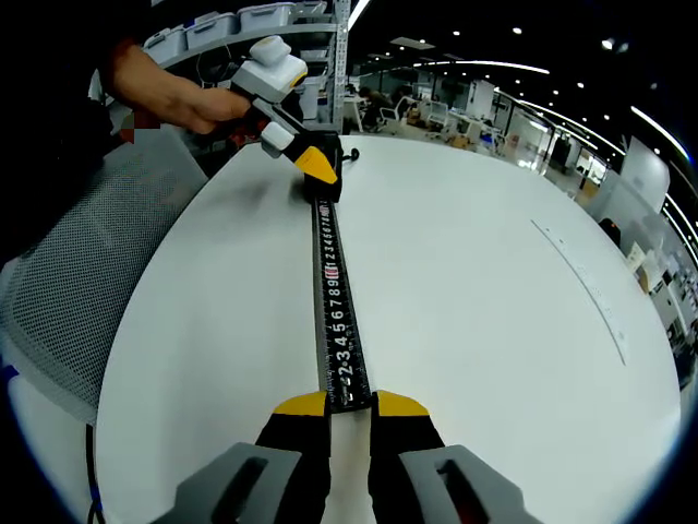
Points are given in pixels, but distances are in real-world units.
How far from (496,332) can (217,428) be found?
8.51 inches

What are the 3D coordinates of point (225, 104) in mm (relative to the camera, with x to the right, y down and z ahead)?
(-132, -180, 161)

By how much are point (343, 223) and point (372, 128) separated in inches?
156.23

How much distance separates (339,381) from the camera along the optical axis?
0.113 metres

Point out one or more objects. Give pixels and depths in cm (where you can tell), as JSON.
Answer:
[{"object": "blade", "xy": [329, 296], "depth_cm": 16.3}, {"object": "grey mesh chair", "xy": [67, 285]}]

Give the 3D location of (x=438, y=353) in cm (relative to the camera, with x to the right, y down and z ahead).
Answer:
(6.1, 5.3, 14.9)

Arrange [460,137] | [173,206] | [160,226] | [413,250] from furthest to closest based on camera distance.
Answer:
1. [460,137]
2. [173,206]
3. [160,226]
4. [413,250]

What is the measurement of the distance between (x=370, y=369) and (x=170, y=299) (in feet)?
0.586

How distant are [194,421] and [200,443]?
0.050ft

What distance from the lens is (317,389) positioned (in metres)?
0.128

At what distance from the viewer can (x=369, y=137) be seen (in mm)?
556

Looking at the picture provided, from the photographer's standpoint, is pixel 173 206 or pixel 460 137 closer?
pixel 173 206

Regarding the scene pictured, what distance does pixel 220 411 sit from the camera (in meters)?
0.108

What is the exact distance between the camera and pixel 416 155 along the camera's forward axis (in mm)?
464

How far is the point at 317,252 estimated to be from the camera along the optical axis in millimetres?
198

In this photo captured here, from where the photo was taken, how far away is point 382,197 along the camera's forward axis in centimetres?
29.5

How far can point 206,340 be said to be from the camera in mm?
140

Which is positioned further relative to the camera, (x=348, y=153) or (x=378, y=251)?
(x=348, y=153)
